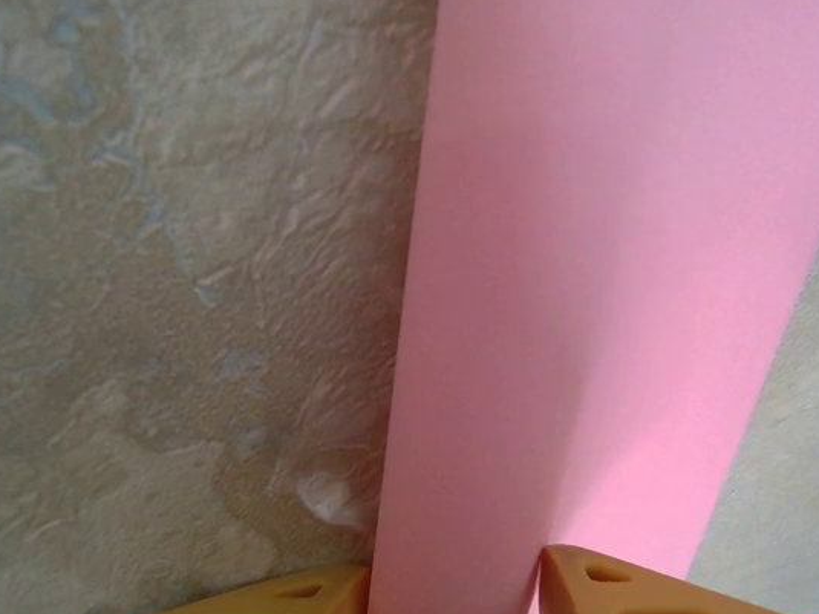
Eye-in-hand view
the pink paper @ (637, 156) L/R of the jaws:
right
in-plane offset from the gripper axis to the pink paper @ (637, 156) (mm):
25 to the right, 61 up
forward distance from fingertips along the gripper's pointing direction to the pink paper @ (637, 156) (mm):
13
